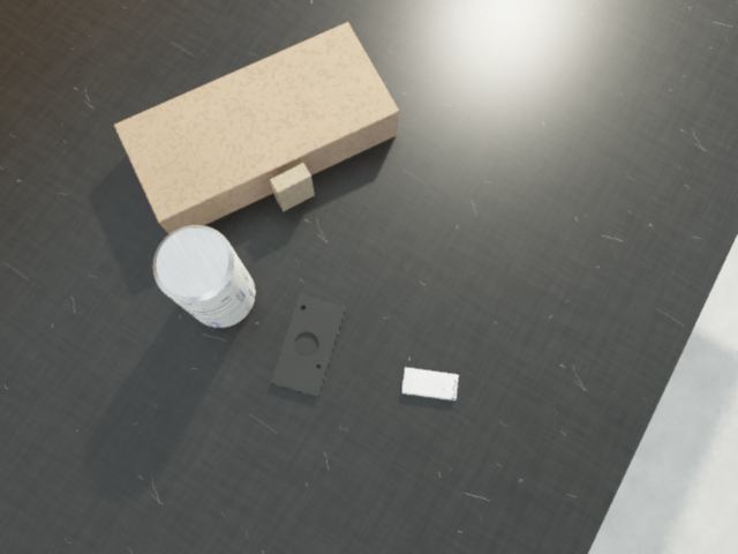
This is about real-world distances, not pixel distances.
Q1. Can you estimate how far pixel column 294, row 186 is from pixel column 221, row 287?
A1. About 14.6 cm

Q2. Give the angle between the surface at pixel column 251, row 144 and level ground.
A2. About 0 deg

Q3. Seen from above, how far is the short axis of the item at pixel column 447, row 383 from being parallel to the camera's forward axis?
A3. About 8 deg

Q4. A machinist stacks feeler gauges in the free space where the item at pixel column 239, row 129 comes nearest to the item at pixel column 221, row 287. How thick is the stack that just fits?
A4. About 4.2 cm

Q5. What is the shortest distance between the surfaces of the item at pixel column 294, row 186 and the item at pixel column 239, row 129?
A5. About 0.6 cm

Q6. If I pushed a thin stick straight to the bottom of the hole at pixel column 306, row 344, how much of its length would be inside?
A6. About 0.4 cm

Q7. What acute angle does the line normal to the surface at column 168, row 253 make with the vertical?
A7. About 0 deg

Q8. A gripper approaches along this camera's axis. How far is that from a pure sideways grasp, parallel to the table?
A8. About 76 deg

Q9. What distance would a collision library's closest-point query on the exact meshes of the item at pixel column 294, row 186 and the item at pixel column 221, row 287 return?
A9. About 7.2 cm

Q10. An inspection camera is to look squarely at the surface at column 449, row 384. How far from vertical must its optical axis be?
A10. About 0 deg

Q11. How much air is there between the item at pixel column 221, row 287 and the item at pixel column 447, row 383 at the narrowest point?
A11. About 16.0 cm

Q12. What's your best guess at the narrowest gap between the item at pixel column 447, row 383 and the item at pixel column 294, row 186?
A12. About 19.9 cm

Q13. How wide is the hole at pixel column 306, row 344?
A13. About 2.4 cm

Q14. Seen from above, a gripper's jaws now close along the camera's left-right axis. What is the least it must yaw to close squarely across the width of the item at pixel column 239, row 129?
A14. About 60 deg

